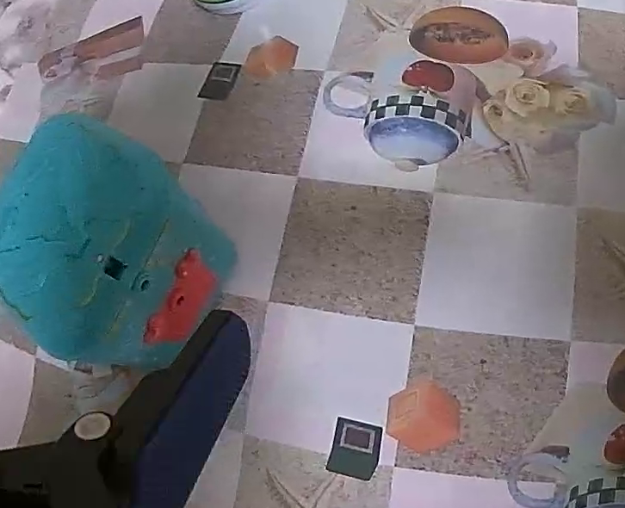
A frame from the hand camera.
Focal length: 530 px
Q1. Does the teal fuzzy sponge block at x=86, y=243 fall at a range of less than 69 millimetres from the camera? Reply YES or NO.
A1. NO

Q2. distance from camera to the spot at x=30, y=34, in mm?
A2. 350 millimetres

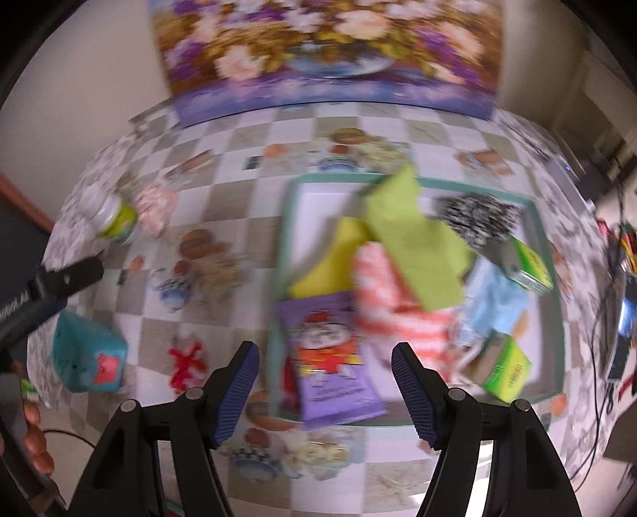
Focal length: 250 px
Q3. Does the yellow cloth at x=331, y=263 fall at a range of less than 290 millimetres from the camera? Reply YES or NO.
A3. YES

Q4. distance from camera to the blue face mask at x=498, y=298, in mm?
A4. 173 millimetres

